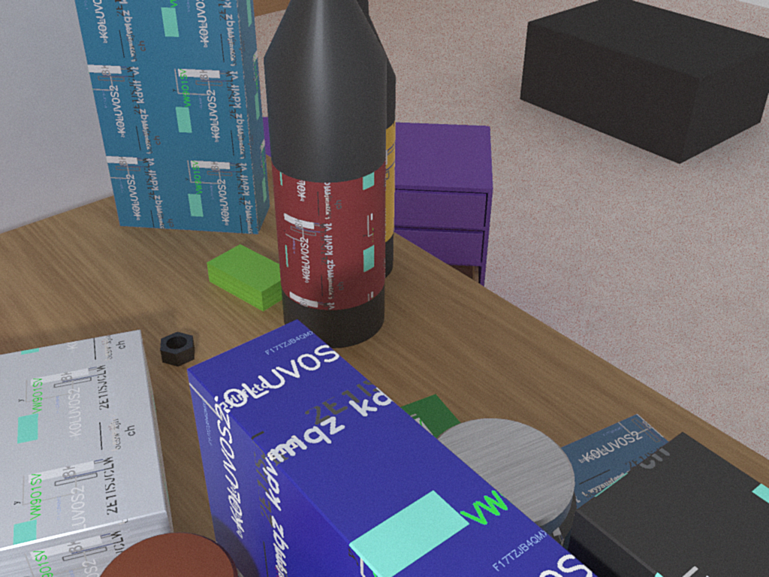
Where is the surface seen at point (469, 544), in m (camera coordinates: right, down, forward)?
(0.031, 0.093, 0.310)

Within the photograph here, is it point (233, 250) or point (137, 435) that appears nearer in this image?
point (137, 435)

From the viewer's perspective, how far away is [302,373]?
38.6 centimetres

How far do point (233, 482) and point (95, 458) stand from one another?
0.166m

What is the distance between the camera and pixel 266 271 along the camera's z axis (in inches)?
29.98

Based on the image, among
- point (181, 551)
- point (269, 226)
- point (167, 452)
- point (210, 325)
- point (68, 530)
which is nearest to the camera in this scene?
point (181, 551)

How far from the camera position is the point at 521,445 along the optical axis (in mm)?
458

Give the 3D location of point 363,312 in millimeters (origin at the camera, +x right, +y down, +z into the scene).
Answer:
(-18, 20, 696)

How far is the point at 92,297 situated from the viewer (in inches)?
30.02

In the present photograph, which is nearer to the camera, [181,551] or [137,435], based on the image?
[181,551]

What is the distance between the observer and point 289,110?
592 millimetres

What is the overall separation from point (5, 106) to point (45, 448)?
50.6 centimetres

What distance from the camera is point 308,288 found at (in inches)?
26.58

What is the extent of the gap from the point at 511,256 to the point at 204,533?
199.2cm

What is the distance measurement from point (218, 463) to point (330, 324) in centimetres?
29.5

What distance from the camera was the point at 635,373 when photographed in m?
2.048

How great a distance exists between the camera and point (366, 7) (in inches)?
26.04
